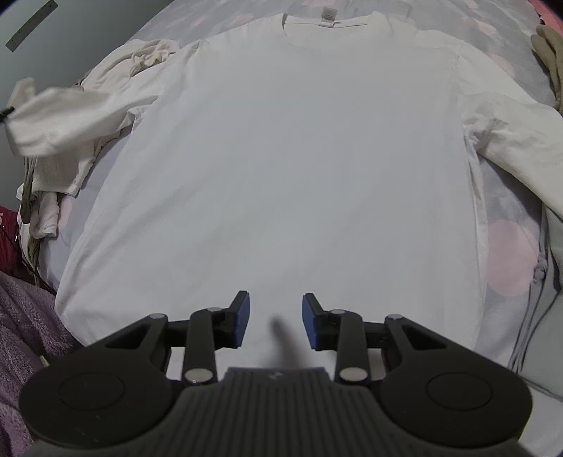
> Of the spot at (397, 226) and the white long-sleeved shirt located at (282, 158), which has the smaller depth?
The spot at (397, 226) is the nearer one.
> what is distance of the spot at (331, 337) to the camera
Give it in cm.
Roughly 9.5 cm from the viewpoint.
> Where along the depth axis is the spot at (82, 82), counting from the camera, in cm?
The camera is 44.7 cm from the spot at (82, 82).
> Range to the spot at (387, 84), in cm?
Roughly 24.6 cm.
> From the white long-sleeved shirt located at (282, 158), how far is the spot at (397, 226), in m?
Roughly 0.129 m.
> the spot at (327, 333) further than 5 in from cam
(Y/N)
N
